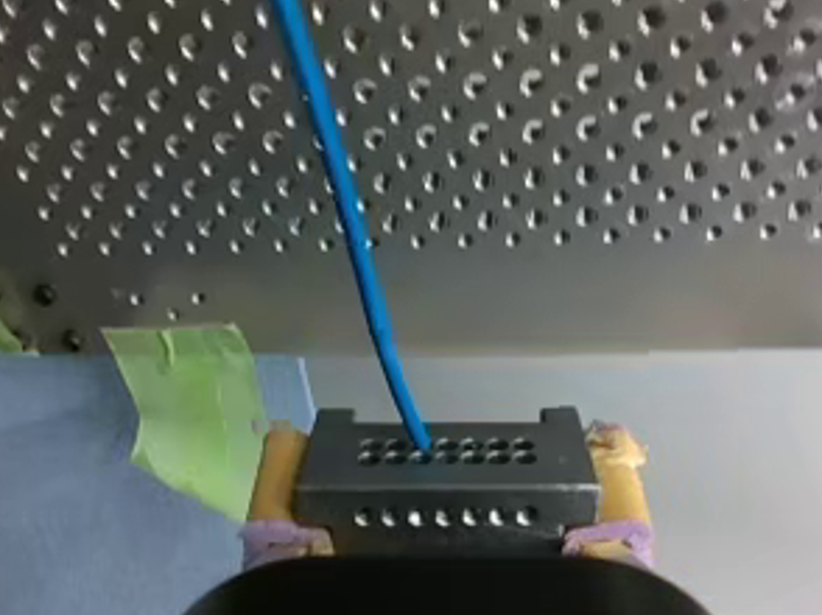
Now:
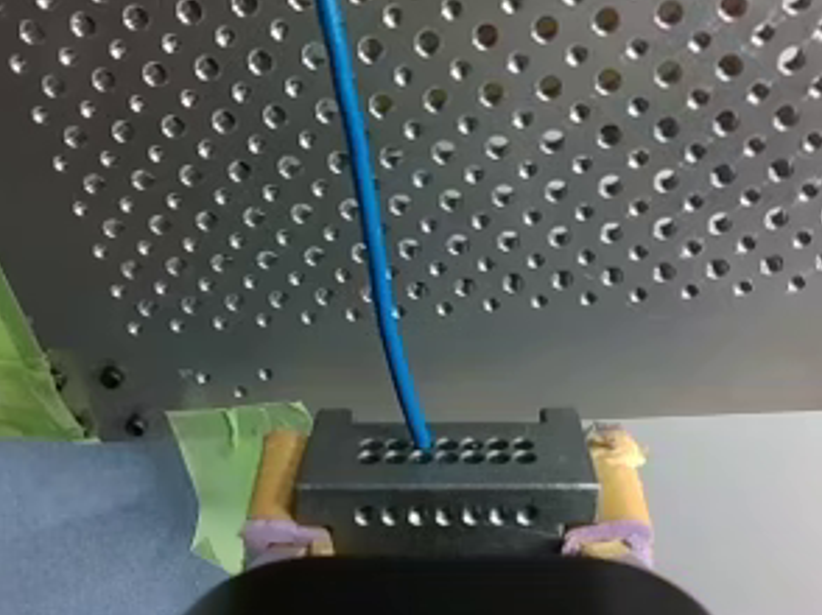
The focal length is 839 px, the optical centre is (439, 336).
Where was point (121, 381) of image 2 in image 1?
[54, 299]
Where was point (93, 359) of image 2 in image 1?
[26, 277]
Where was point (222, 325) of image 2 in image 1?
[151, 250]
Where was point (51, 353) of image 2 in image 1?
out of view
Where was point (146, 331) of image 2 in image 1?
[76, 252]
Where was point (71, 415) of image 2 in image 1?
[7, 329]
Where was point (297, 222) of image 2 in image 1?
[220, 152]
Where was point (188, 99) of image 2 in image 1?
[103, 22]
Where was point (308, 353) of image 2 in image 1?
[239, 279]
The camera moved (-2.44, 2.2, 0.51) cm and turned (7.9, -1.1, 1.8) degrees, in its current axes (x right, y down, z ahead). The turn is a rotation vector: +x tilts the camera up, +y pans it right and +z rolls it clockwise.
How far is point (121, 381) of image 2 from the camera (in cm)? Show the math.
In image 1: (54, 299)
Lens distortion: small
Without the rotation = (54, 299) rotated by (-7.9, 1.1, -1.8) degrees = (73, 427)
Shift in x = 73 - 121 = -48 px
Pixels from centre = 73 - 439 = -366 px
Depth = (focal length × move right - pixels from centre × move ahead) / shift = (839 × (-2.44) - (-366) × 0.51) / (-48) = (-2047.16 - (-186.66)) / (-48) = -1860.5 / (-48) = 38.8 cm
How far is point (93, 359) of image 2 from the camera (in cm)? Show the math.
In image 1: (26, 277)
Lens distortion: small
Without the rotation = (26, 277) rotated by (-7.9, 1.1, -1.8) degrees = (46, 406)
Shift in x = 46 - 93 = -47 px
Pixels from centre = 46 - 439 = -393 px
Depth = (focal length × move right - pixels from centre × move ahead) / shift = (839 × (-2.44) - (-393) × 0.51) / (-47) = (-2047.16 - (-200.43)) / (-47) = -1846.73 / (-47) = 39.3 cm
